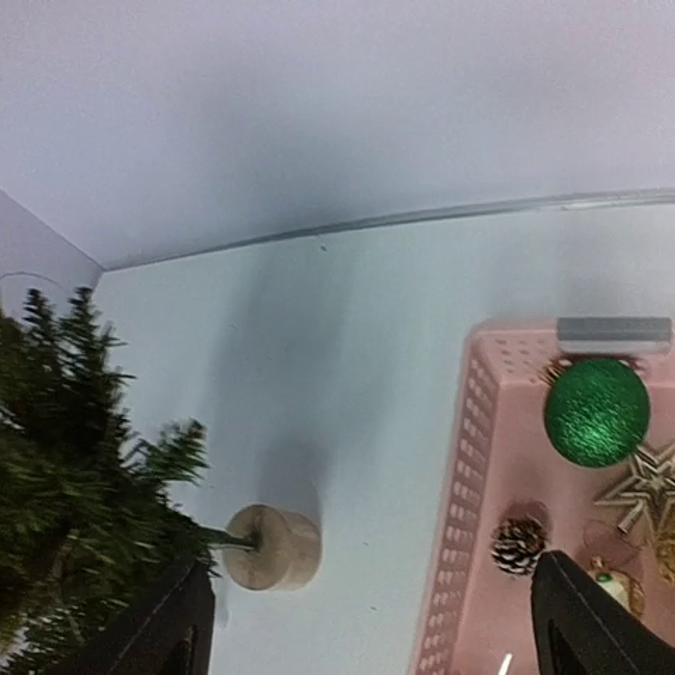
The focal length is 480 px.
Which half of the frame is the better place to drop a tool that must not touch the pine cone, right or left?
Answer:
left
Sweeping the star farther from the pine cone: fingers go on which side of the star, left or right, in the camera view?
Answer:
left
